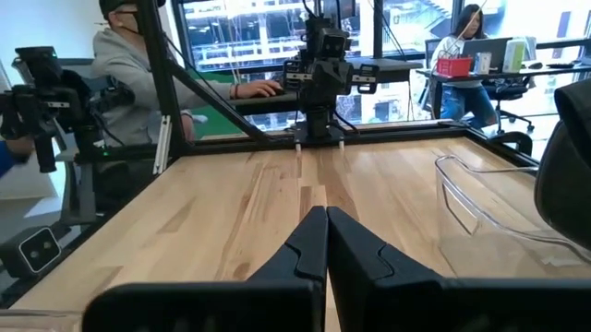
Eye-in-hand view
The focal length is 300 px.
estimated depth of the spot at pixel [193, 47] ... 3.16 meters
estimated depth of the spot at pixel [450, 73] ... 2.40 meters
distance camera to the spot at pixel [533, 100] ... 3.42 meters
